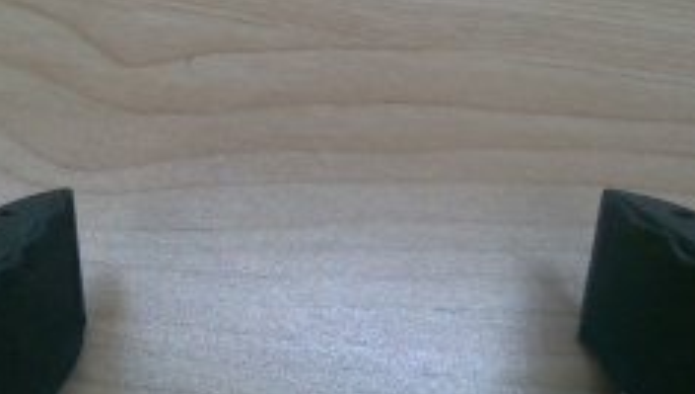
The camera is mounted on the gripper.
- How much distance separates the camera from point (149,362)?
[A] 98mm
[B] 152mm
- A
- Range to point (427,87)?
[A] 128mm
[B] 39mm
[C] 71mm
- A
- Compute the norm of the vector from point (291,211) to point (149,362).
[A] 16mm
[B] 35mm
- B
